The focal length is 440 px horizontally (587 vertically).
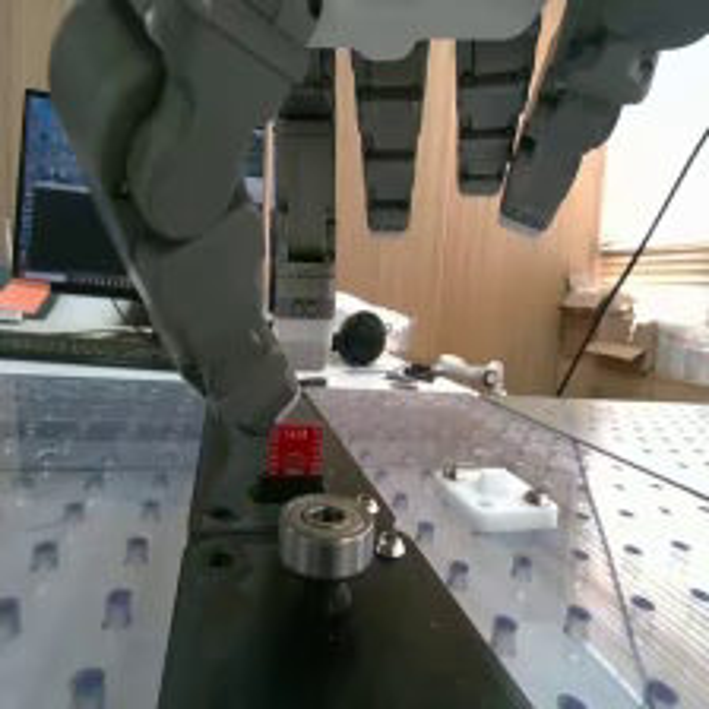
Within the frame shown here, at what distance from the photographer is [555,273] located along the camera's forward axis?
321.8 centimetres

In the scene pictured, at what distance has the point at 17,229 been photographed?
0.894m

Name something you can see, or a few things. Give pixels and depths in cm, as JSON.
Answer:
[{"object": "round metal bearing", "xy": [327, 539], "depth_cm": 9.8}, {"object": "black strip", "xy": [238, 618], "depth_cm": 9.7}, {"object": "white block", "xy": [498, 498], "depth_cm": 17.7}, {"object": "red PCB board", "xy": [295, 451], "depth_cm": 15.6}]

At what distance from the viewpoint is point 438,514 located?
17.6 centimetres

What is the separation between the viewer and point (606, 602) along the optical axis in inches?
5.16

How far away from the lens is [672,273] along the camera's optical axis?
278.0 cm

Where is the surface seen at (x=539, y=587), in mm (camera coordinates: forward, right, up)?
(136, 57, -56)

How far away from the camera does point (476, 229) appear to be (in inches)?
116.52

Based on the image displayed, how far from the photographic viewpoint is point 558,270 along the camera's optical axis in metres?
3.225

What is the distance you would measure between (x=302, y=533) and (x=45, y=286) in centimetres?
102.9

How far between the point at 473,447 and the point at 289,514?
0.183 metres

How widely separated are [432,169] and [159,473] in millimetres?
2818

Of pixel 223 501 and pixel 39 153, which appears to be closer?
pixel 223 501

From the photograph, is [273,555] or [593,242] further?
[593,242]

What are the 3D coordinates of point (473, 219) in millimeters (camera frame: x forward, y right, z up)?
(2941, 773, 682)

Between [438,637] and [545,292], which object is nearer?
[438,637]

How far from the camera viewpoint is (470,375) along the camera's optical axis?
8.954 ft

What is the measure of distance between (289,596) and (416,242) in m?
2.780
